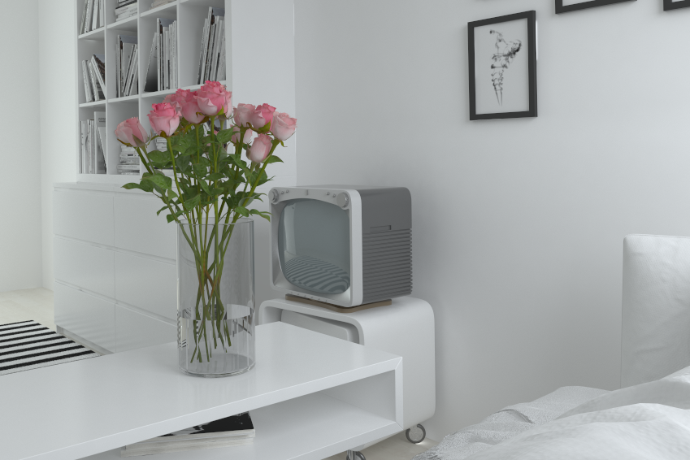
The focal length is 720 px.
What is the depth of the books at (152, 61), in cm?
336.9
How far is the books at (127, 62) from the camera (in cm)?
372.6
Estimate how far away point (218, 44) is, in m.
2.977
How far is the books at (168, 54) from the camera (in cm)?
331.4
